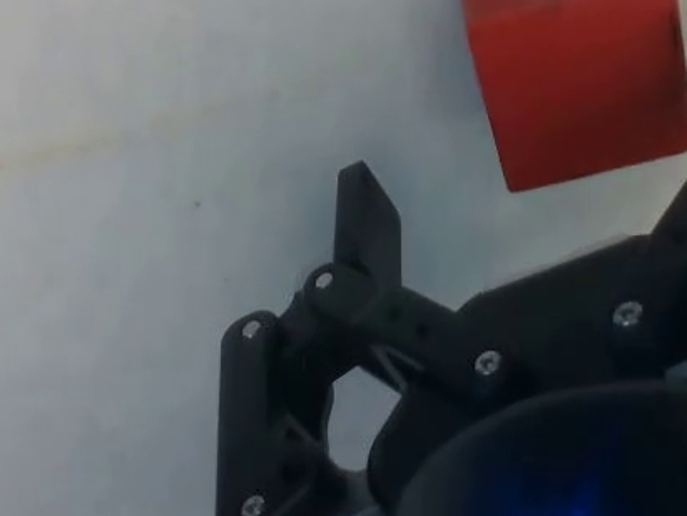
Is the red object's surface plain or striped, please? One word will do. Plain
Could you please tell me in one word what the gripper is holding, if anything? Nothing
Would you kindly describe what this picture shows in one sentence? A black robotic gripper with metal screws is seen over a pale surface, with a red block-like object at the upper right.
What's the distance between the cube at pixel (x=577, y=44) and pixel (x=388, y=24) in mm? approx. 68 mm
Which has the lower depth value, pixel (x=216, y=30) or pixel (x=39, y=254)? pixel (x=216, y=30)
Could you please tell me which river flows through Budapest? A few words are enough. The Danube River
